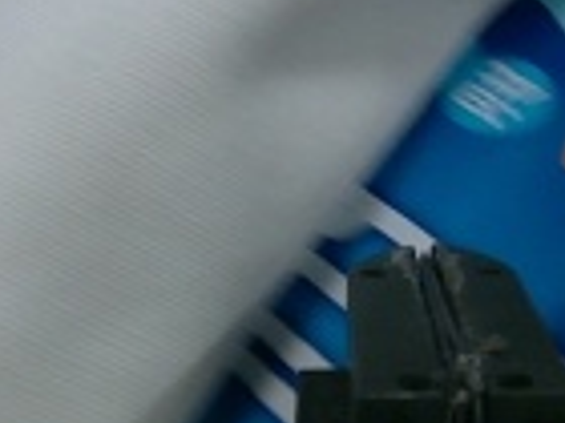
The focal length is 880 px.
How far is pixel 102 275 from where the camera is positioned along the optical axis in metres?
0.120

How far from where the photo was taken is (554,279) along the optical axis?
127 mm

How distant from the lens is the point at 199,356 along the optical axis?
12.2 centimetres

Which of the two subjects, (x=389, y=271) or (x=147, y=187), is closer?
(x=389, y=271)

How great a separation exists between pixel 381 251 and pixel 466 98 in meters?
0.028

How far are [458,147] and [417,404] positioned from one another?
0.212 ft

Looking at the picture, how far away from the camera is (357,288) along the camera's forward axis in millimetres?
97

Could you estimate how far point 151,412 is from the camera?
4.68 inches

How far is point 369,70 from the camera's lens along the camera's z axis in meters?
0.133

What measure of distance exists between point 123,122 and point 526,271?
0.202ft

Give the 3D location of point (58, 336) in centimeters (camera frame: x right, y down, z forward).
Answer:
(-2.9, 1.7, 11.8)

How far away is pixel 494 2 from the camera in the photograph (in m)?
0.141

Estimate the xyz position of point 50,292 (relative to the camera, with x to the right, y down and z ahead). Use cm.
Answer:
(-3.0, 1.1, 11.8)

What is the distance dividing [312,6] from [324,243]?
3.5 cm

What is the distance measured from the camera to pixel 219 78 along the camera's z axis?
0.126 m

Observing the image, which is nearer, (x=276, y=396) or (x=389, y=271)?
(x=389, y=271)

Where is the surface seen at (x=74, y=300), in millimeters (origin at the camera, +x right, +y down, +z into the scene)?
(-27, 12, 119)

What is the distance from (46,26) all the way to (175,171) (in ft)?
0.088

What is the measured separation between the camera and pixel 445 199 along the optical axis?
0.130 metres

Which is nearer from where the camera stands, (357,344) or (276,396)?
(357,344)

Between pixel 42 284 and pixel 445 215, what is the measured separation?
0.058 m
